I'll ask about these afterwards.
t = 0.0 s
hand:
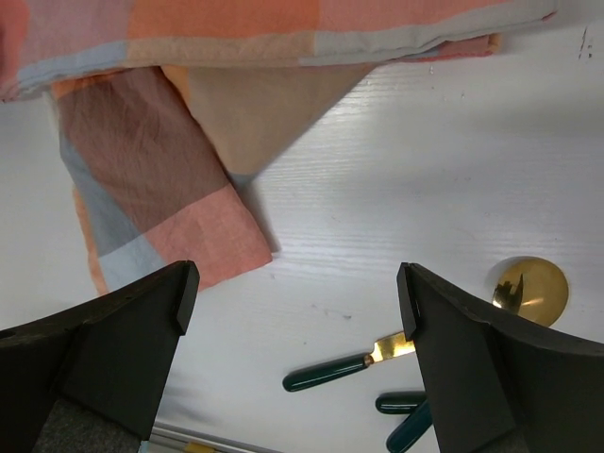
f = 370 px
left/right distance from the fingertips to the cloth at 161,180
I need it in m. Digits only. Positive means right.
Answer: -0.095
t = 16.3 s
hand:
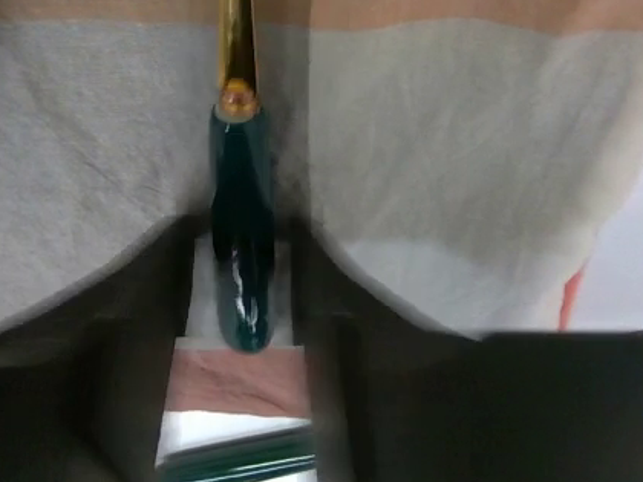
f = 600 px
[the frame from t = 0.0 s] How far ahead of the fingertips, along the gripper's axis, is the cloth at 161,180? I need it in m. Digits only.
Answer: 0.100
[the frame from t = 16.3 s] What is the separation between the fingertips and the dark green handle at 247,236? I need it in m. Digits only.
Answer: 0.019
